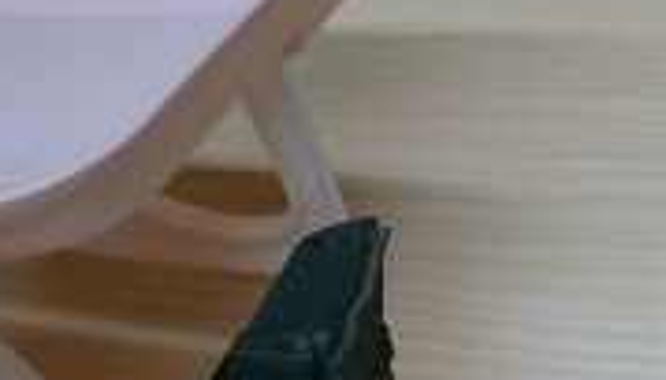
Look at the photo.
(1) nearer the camera? the lid at x=42, y=65 or pixel x=448, y=147
Solution: The lid at x=42, y=65
(2) In terms of distance to the camera, which is greater: pixel x=359, y=1 or pixel x=664, y=57?
Solution: Pixel x=359, y=1
(3) Checking: how far is pixel x=478, y=195 from my camera right now in m?
Solution: 0.280 m
(4) Camera-to-pixel x=660, y=165 range in m?
Solution: 0.261 m
